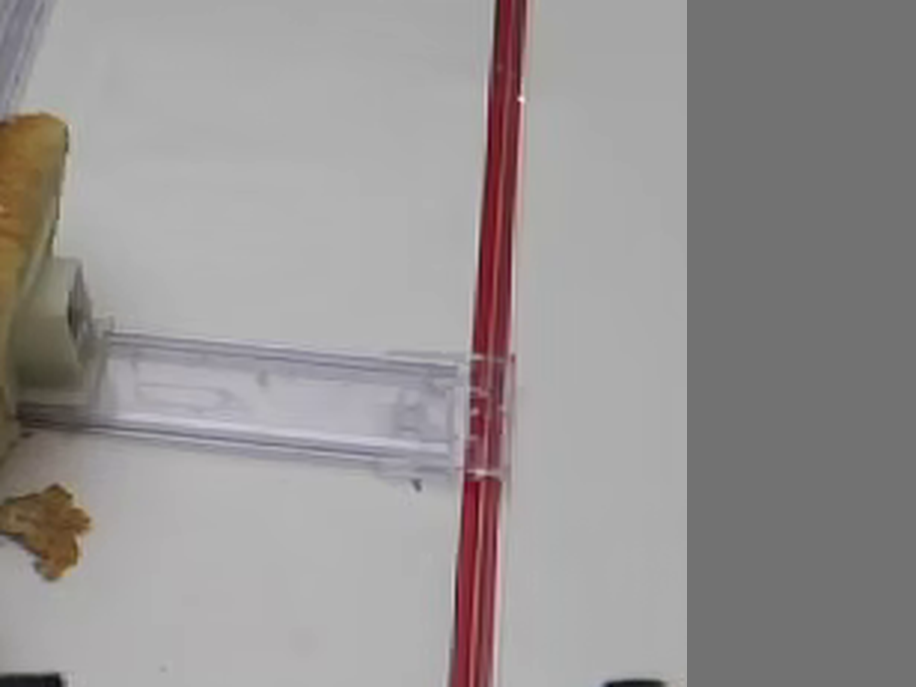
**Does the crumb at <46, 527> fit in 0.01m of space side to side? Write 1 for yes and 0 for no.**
0

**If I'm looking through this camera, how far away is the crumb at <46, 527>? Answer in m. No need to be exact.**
0.38m from the camera.

